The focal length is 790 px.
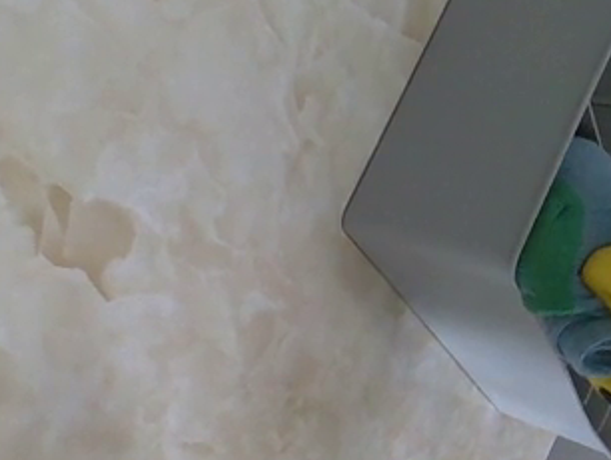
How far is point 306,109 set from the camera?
0.316 metres

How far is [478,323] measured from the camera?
392 millimetres

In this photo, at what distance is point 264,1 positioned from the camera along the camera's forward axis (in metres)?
0.283

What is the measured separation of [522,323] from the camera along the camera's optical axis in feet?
1.172

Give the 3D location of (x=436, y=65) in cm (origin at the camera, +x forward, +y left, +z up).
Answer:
(37.4, -5.7, 7.3)

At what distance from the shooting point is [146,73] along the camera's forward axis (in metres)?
0.245

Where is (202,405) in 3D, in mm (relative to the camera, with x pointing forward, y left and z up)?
(305, 41, -69)

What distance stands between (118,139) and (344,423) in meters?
0.220

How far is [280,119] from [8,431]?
0.497 ft

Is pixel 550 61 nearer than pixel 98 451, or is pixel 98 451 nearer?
pixel 98 451

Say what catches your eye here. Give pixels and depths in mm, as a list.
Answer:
- grey plastic divided tray [498, 159]: 336 mm
- blue-grey knitted sock [598, 199]: 322 mm

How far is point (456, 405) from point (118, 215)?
33.6cm

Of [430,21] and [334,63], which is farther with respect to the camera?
[430,21]

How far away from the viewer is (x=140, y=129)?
9.76 inches

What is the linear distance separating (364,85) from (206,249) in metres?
0.108

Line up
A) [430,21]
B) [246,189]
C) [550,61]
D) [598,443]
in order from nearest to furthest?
1. [246,189]
2. [550,61]
3. [430,21]
4. [598,443]

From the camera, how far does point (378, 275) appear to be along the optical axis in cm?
39.5

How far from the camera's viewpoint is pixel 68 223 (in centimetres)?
23.2
